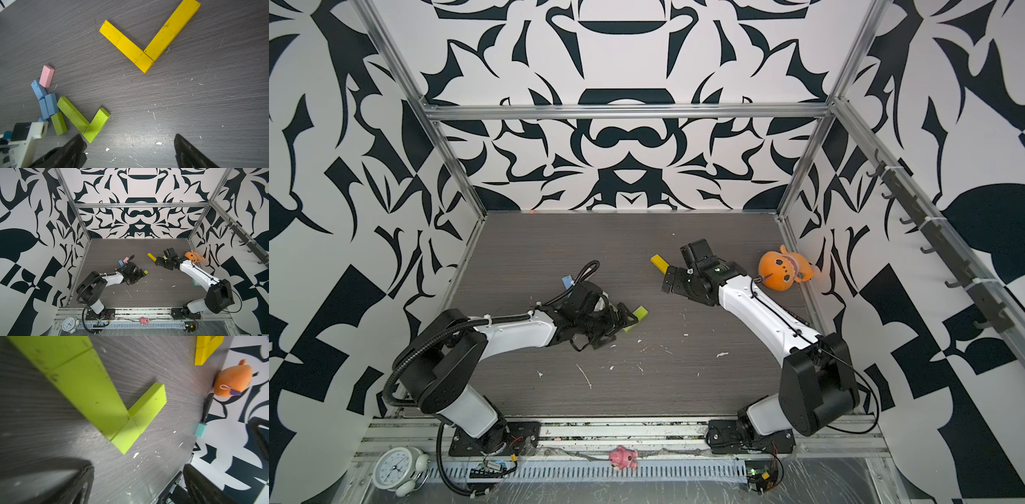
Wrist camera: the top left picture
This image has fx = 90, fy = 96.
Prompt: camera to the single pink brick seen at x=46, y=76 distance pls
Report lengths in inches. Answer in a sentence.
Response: In camera coordinates, the single pink brick seen at x=46, y=76 has a depth of 11.8 inches.

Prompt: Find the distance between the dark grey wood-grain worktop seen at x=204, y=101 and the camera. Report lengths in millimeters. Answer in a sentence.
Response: From the viewpoint of this photo, the dark grey wood-grain worktop seen at x=204, y=101 is 180 millimeters away.

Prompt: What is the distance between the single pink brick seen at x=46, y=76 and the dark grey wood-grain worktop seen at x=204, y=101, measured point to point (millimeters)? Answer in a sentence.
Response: The segment joining the single pink brick seen at x=46, y=76 and the dark grey wood-grain worktop seen at x=204, y=101 has a length of 428 millimeters.

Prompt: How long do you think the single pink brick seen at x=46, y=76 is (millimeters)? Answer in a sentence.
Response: Lengthwise, the single pink brick seen at x=46, y=76 comes in at around 66 millimeters.

